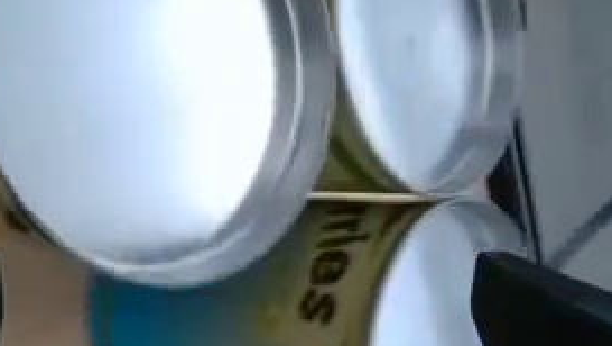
Q: Camera distance of the surface at [570, 140]?
[A] 14.8 feet
[B] 8.5 feet
A: B
Q: Measure the surface at [171, 234] to the surface at [75, 16], straight line.
A: 0.1 feet
Q: The surface at [575, 3] and the surface at [169, 61]: distance?
[A] 5.6 feet
[B] 9.1 feet
A: B
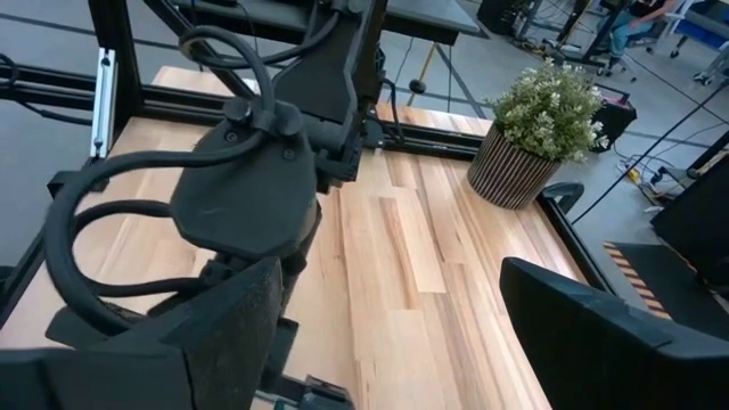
Q: Camera distance of the surface at [627, 33]?
[A] 3.8 feet
[B] 13.6 feet
[C] 7.2 feet
[D] 2.0 feet
A: B
Q: Measure the surface at [324, 394] to the surface at [573, 39], straight line.
[A] 18.1 feet
[B] 8.6 feet
[C] 4.0 feet
A: A
Q: The surface at [654, 202] and the surface at [471, 79]: distance?
[A] 5.7 feet
[B] 8.6 feet
A: A
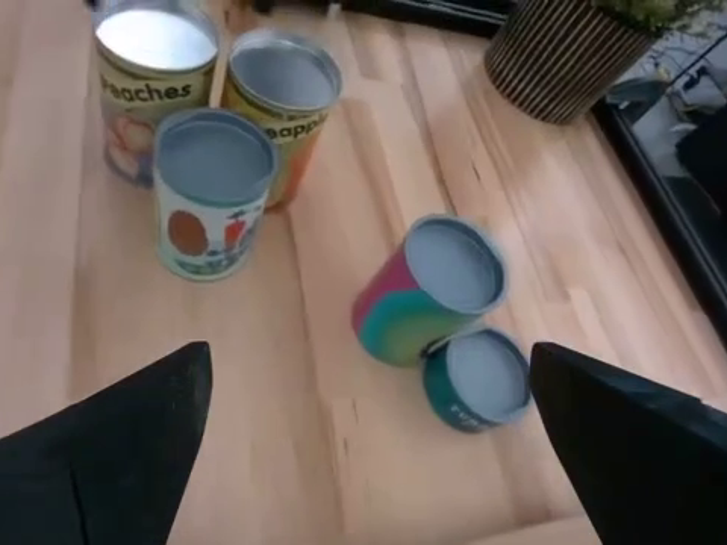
Q: Camera distance of the surface at [705, 99]?
[A] 8.9 feet
[B] 17.0 feet
A: A
Q: Measure the surface at [121, 230] to the surface at [347, 503], straight line.
[A] 1.4 feet
[B] 0.3 feet
[C] 0.2 feet
[D] 0.7 feet
A: D
Q: The surface at [90, 462] and the surface at [403, 65]: distance?
[A] 2.6 feet
[B] 1.7 feet
A: B
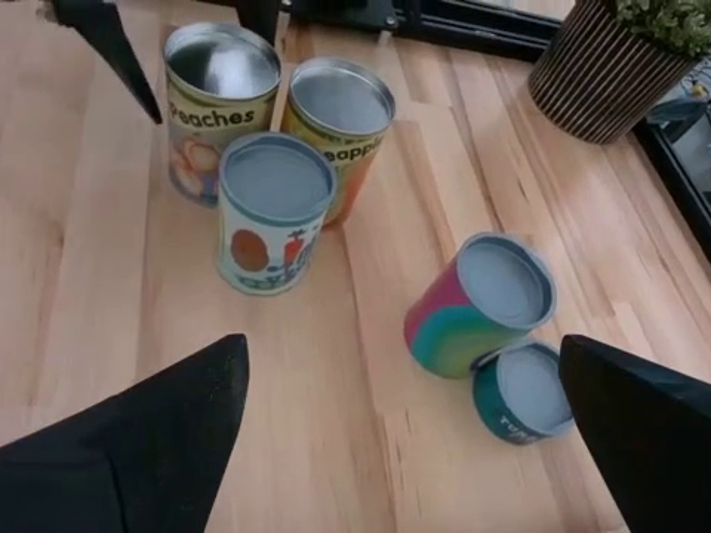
Q: Camera distance of the surface at [283, 513]?
[A] 0.5 feet
[B] 0.3 feet
[C] 0.8 feet
[D] 1.3 feet
A: C
Q: Measure the surface at [414, 421] to the surface at [283, 513], straight line.
[A] 0.3 feet
[B] 1.1 feet
[C] 2.1 feet
[D] 0.6 feet
A: A
Q: The surface at [225, 171] and the surface at [181, 138]: distance?
[A] 0.2 feet
[B] 0.3 feet
[C] 0.6 feet
[D] 1.2 feet
A: A
